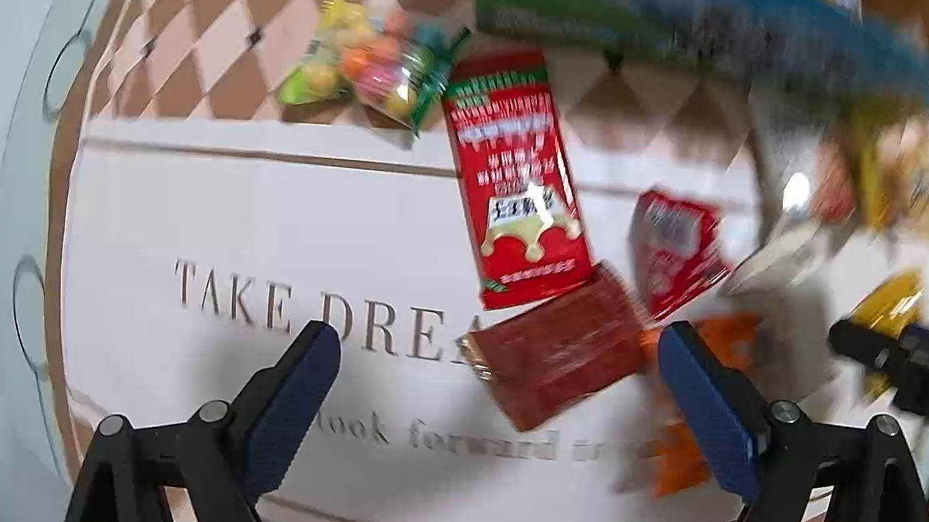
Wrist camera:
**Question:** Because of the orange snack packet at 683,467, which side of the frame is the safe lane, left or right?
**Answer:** Left.

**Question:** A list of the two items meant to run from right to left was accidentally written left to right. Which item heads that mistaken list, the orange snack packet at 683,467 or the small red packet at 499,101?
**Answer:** The small red packet.

